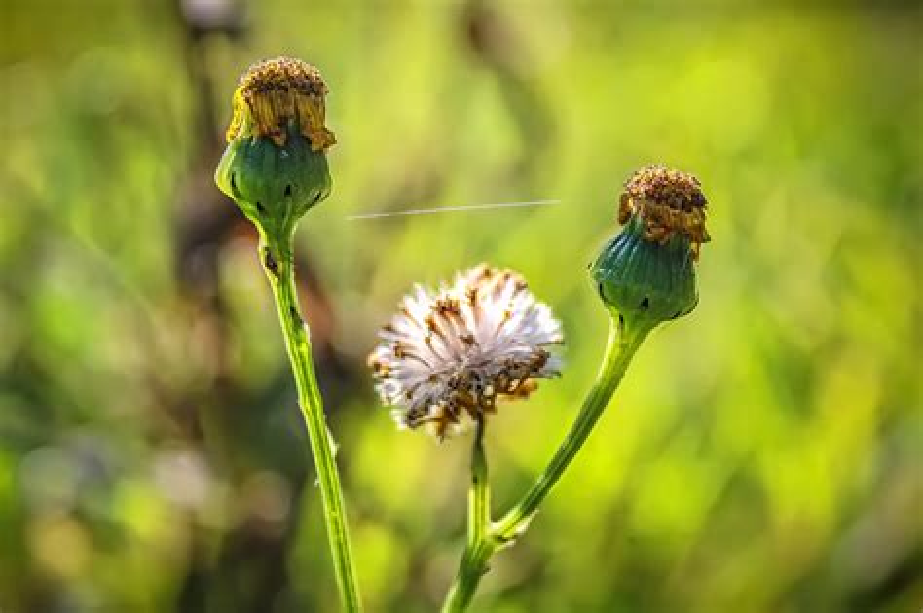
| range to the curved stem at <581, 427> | 15 cm |
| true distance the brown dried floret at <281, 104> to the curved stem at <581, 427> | 3 cm |
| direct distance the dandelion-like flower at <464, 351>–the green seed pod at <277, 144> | 2 cm |
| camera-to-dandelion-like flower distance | 16 cm |
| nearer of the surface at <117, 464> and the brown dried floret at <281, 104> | the brown dried floret at <281, 104> |
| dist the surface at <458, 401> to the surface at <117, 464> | 8 cm |
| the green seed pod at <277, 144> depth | 15 cm |
